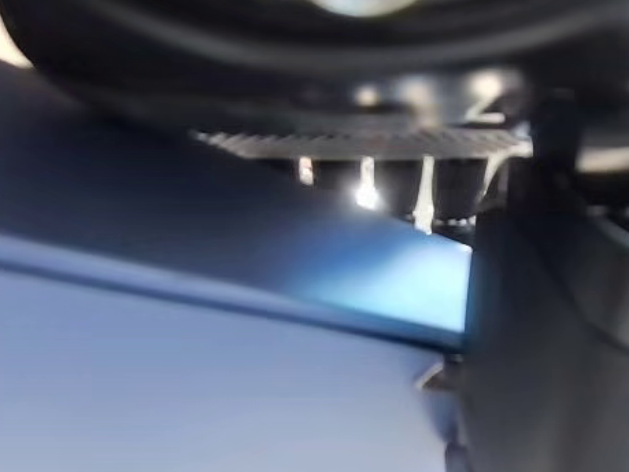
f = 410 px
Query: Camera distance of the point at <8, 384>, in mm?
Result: approx. 59 mm
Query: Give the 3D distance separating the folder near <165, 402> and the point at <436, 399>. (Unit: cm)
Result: approx. 4.8 cm
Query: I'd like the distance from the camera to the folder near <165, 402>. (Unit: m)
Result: approx. 0.067 m
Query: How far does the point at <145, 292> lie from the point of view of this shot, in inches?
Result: approx. 2.2 in
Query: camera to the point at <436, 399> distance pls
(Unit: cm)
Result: approx. 7.6 cm
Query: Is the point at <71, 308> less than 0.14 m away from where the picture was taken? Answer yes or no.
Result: yes
